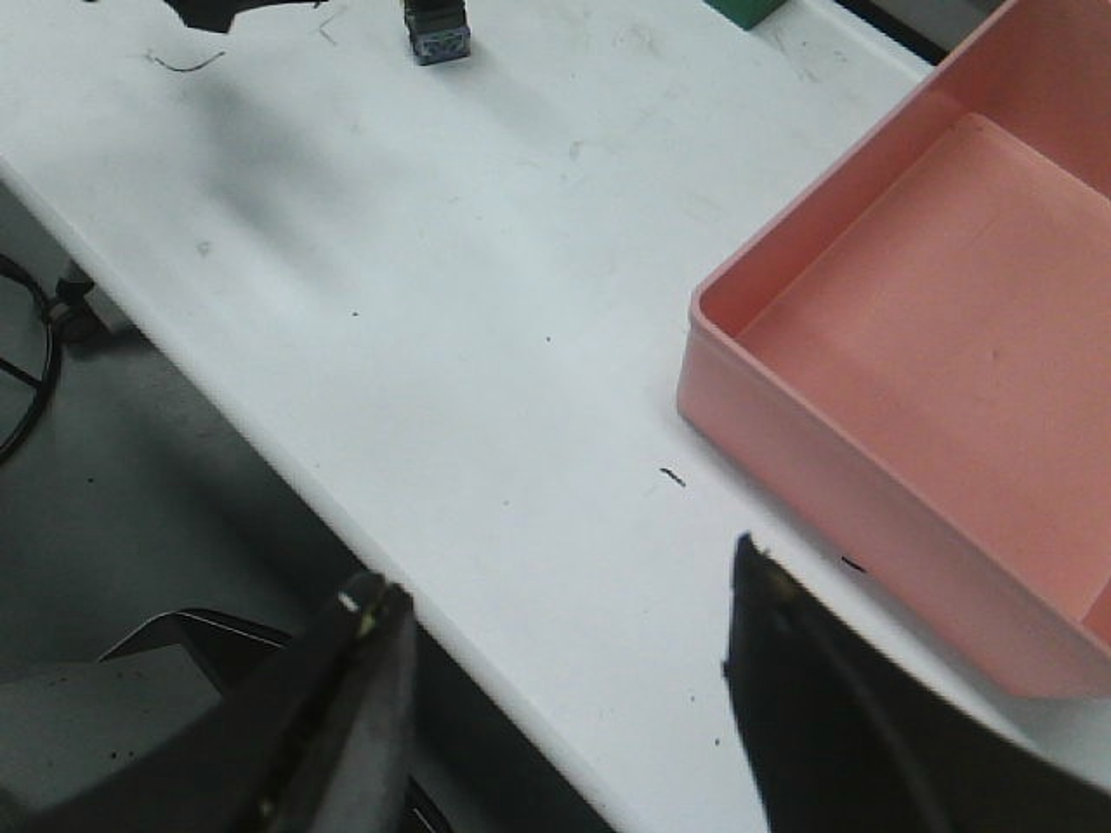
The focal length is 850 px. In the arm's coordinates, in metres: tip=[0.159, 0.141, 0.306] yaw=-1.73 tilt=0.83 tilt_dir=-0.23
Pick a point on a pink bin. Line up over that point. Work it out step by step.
Pink bin: pixel (900, 351)
Going straight down, the gripper lands at: (527, 775)
Gap right in the picture ≈ 0.205 m
Gap up in the picture ≈ 0.209 m
Picture right, in the arm's axes = (cos(yaw), sin(yaw)) = (cos(-1.73), sin(-1.73)) = (-0.159, -0.987)
Picture up, in the arm's axes = (-sin(yaw), cos(yaw)) = (0.987, -0.159)
Move = gap right · picture right + gap up · picture up = 0.205 · (-0.159, -0.987) + 0.209 · (0.987, -0.159) = (0.174, -0.236) m
Goal = tip + move = (0.159, 0.141) + (0.174, -0.236) = (0.333, -0.095) m
Length of the move = √(0.174² + (-0.236)²) = 0.293 m
Already lined up (within 0.02 m)? 0.293 ≥ 0.02, so no
